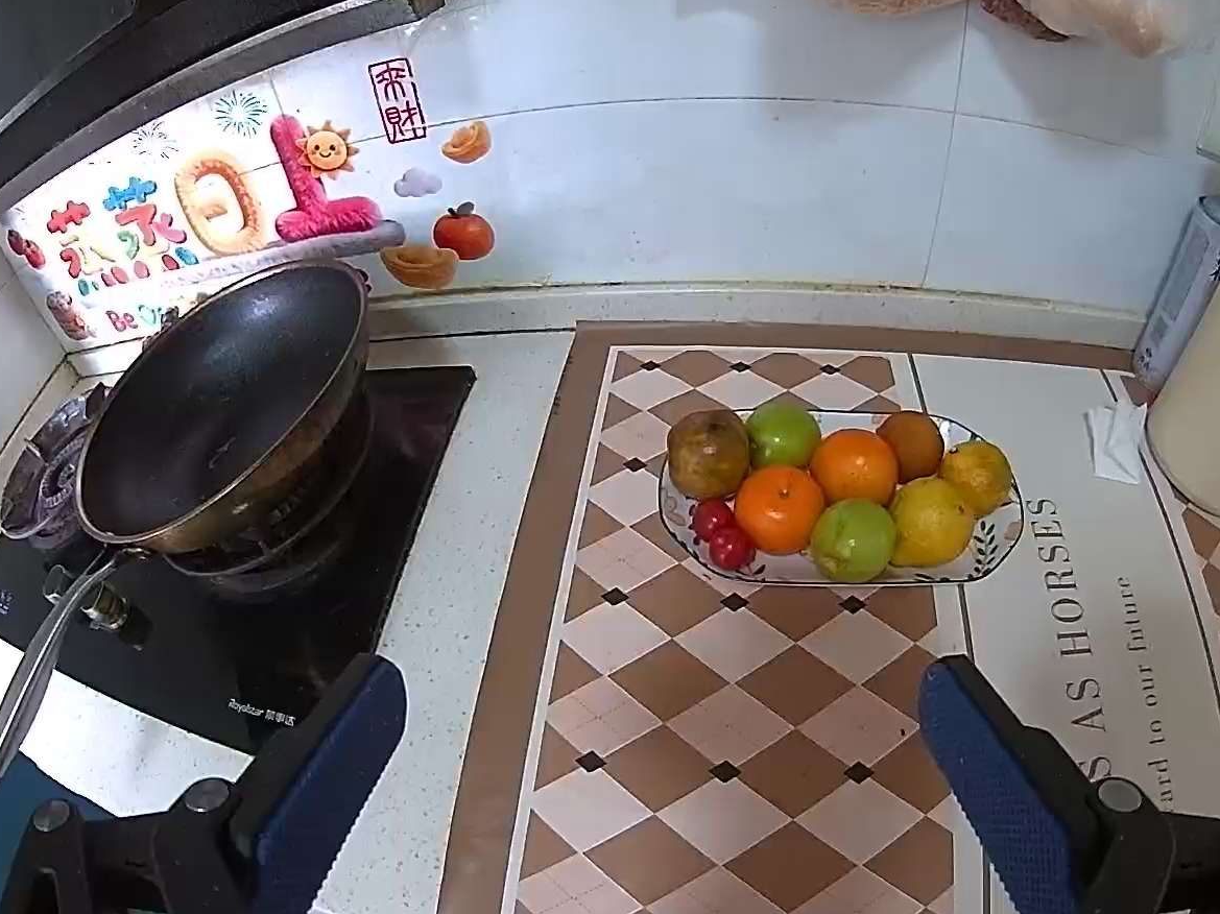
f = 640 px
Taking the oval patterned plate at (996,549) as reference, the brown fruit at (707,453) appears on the left side in the photo.
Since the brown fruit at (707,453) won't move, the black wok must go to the right in the image to meet it.
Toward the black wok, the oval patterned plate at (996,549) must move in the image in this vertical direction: up.
